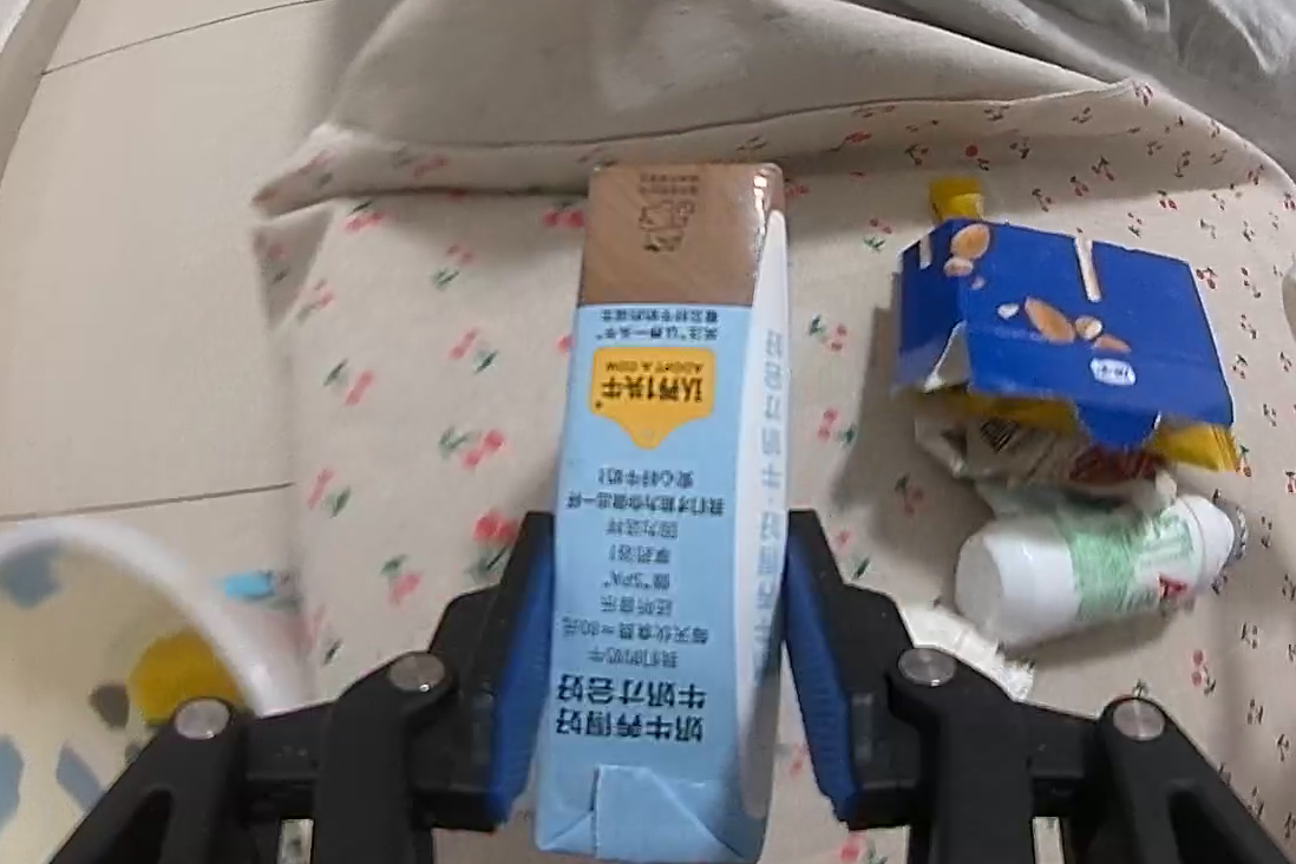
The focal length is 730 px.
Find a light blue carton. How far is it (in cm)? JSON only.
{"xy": [654, 758], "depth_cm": 9.3}
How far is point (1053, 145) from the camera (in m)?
0.299
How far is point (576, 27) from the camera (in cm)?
18.1
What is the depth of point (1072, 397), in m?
0.164
